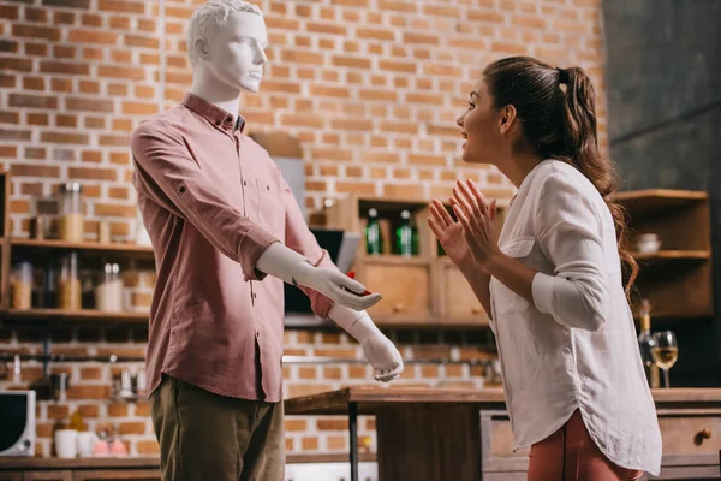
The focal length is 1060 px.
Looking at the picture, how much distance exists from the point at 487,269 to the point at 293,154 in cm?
352

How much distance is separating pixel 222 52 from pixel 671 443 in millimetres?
1546

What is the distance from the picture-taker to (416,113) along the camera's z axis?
559 centimetres

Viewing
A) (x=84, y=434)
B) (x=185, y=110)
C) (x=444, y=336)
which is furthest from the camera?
(x=444, y=336)

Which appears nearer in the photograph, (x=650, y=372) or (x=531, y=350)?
(x=531, y=350)

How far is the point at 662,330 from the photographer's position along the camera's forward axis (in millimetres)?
5445

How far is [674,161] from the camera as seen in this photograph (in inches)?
214

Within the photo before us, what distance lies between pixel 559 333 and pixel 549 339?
0.06 ft

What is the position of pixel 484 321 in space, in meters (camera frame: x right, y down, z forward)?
(0.61, 0.40, 5.17)

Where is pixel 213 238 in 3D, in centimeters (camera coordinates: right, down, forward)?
(-25, 0, 180)

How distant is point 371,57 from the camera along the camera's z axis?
5539 millimetres

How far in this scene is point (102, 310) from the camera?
183 inches

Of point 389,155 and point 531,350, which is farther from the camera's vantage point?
point 389,155

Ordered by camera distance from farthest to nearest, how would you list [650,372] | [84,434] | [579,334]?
[84,434] > [650,372] > [579,334]

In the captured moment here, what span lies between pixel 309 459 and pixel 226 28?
9.43ft

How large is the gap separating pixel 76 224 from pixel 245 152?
2777 millimetres

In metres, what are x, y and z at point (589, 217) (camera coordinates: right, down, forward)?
(0.36, -0.04, 1.65)

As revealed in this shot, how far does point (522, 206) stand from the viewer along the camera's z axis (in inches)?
68.7

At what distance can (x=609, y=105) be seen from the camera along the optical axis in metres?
5.95

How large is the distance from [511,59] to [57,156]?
3399mm

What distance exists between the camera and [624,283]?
6.81 feet

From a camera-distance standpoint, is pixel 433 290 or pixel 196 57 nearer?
pixel 196 57

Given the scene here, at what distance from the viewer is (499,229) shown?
532cm
